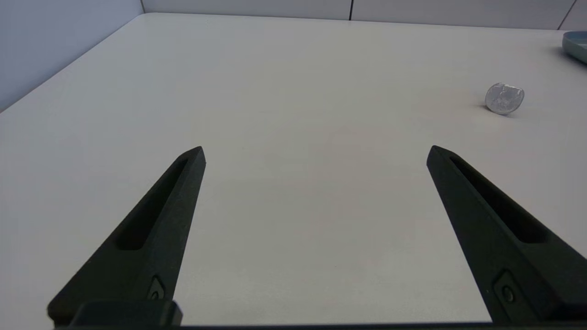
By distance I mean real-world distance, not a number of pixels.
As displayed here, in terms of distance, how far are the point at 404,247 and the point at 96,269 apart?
18.5cm

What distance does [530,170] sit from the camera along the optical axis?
268 mm

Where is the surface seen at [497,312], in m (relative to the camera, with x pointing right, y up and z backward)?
(0.054, -0.039, -0.079)

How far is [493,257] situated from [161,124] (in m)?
0.308

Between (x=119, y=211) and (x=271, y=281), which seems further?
(x=119, y=211)

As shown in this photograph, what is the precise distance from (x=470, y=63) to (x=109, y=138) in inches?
19.54

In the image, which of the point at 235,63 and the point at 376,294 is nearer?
the point at 376,294

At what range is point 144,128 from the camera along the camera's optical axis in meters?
0.301

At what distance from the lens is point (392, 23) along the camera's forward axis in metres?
0.586

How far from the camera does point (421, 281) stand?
0.186 metres

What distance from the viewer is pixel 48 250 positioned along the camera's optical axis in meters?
0.196

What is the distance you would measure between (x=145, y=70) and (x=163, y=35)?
140mm

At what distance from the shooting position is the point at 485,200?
86 millimetres

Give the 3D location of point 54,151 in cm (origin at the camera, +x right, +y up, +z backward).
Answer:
(-22.5, 1.6, -27.1)

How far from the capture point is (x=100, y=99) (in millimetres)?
342

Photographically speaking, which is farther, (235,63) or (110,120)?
(235,63)

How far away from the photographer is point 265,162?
268mm
